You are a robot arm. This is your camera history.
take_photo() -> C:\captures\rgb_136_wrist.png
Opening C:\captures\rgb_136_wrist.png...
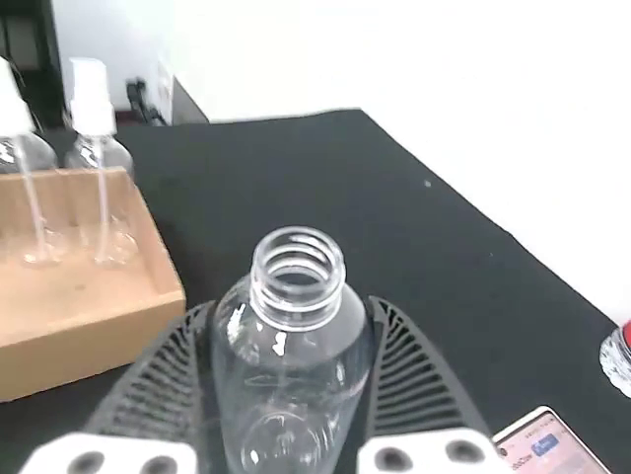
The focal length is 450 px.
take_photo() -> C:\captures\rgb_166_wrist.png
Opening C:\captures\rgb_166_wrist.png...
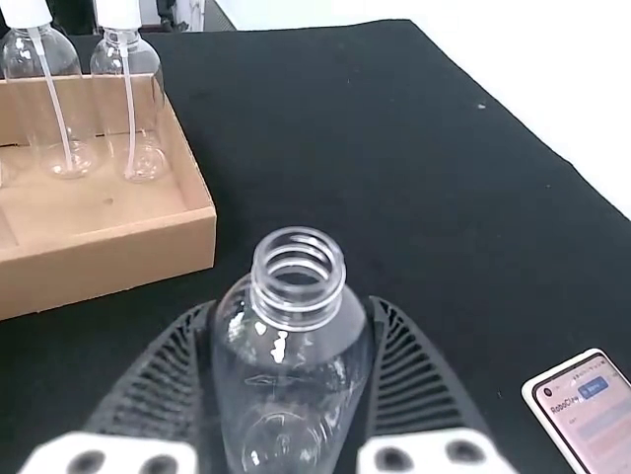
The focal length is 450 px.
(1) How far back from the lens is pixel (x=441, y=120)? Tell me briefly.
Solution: Approximately 0.440 m.
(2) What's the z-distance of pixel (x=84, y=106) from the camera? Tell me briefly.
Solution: 0.319 m, roughly.
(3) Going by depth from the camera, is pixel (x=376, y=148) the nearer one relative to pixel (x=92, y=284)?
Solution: no
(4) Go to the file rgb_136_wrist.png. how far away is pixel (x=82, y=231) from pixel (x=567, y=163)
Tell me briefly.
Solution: I get 0.459 m.
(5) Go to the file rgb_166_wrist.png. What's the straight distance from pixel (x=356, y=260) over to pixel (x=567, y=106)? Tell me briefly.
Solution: It's about 0.308 m.
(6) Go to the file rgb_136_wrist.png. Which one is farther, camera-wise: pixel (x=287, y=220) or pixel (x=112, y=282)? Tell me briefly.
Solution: That's pixel (x=287, y=220).
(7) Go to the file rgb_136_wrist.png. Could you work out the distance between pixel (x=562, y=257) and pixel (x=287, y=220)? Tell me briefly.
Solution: Around 0.303 m.
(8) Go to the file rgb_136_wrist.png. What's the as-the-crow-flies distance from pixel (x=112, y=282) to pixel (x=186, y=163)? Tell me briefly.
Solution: It's about 0.158 m.
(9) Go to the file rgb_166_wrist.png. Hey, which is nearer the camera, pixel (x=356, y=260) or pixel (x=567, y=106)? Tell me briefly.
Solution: That would be pixel (x=356, y=260).
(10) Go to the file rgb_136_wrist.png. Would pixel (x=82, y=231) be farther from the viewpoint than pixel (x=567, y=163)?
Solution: no
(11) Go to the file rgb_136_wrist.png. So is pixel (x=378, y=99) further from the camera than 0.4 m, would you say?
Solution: yes
